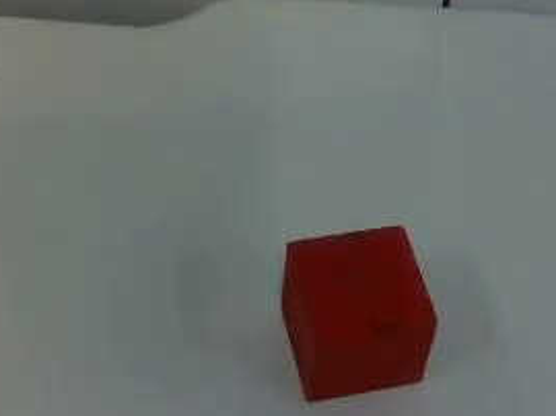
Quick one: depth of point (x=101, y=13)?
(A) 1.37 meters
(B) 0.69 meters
B
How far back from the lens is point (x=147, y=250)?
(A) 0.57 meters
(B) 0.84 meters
A
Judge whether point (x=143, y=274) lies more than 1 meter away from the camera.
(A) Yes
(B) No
B
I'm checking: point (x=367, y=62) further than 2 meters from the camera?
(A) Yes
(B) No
B
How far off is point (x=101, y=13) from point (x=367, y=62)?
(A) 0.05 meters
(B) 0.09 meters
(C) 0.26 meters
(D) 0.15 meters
D
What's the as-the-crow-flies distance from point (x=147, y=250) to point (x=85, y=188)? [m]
0.05 meters
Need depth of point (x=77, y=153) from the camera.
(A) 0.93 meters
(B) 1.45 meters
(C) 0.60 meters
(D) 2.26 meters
C
